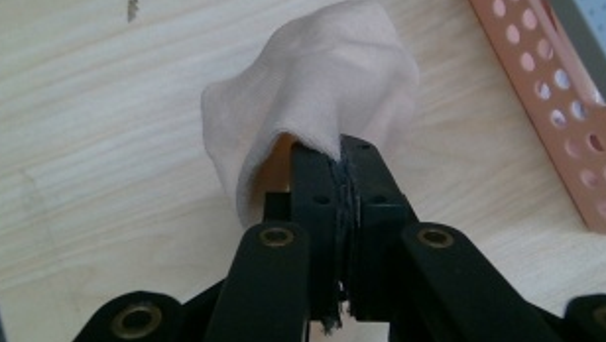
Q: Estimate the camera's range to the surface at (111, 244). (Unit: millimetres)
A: 210 millimetres
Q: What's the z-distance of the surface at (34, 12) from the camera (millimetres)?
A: 225 millimetres
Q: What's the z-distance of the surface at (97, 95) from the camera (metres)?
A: 0.220 metres
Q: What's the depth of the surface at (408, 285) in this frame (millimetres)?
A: 73 millimetres
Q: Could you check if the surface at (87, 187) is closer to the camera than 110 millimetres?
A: No
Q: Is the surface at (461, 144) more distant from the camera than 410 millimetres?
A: No
